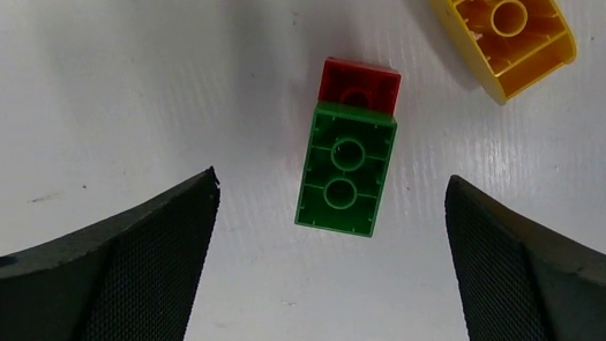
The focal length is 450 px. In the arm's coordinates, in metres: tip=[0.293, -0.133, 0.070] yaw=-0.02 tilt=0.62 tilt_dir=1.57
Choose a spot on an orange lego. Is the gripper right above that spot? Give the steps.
Orange lego: at (499, 12)
Where the gripper would land: (333, 159)
Offset right in the image ≈ 0.061 m
Offset up in the image ≈ 0.055 m
Image right, in the arm's axes = (cos(yaw), sin(yaw)) = (cos(-0.02), sin(-0.02)) = (1.000, -0.020)
Image up, in the arm's axes = (-sin(yaw), cos(yaw)) = (0.020, 1.000)
Move = offset right * image right + offset up * image up = 0.061 * (1.000, -0.020) + 0.055 * (0.020, 1.000) = (0.062, 0.054) m
Target = tip + move = (0.293, -0.133) + (0.062, 0.054) = (0.355, -0.079) m
Distance to move = sqrt(0.062^2 + 0.054^2) = 0.082 m
Lined up (within 0.02 m)? 0.082 >= 0.02, so no
